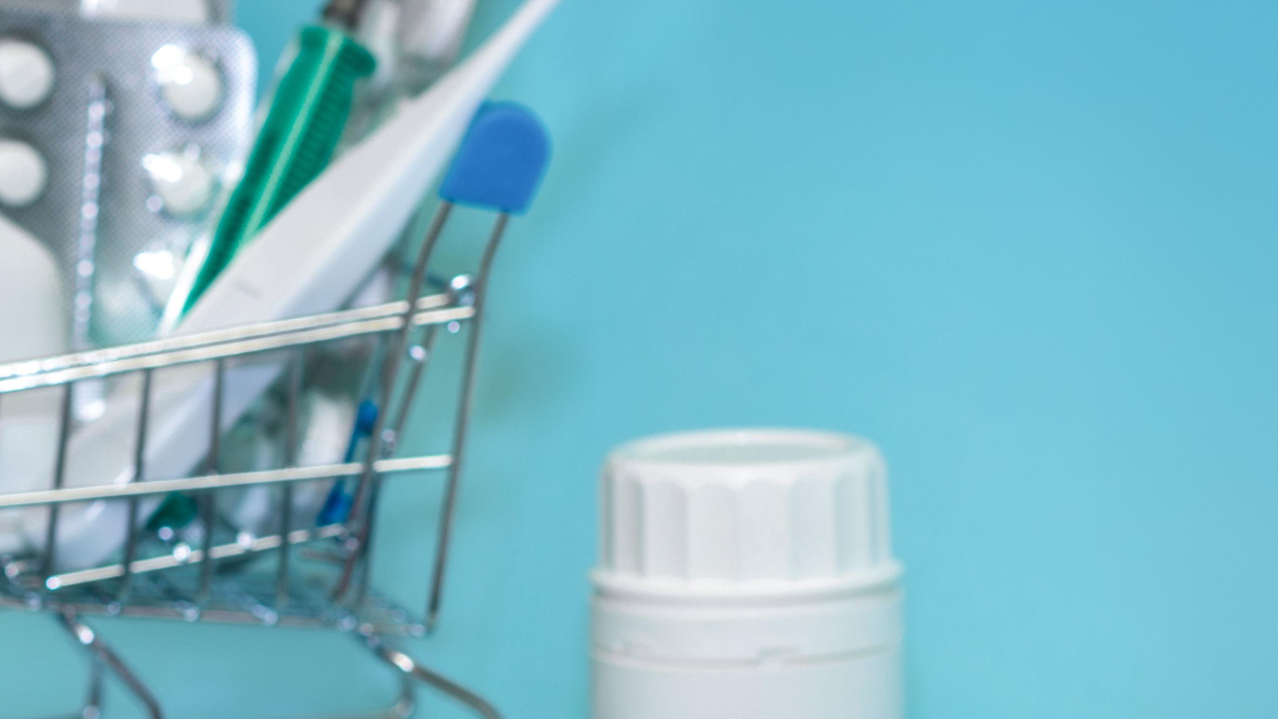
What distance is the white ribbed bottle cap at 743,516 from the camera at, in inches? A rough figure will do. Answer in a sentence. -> I'd estimate 16 inches.
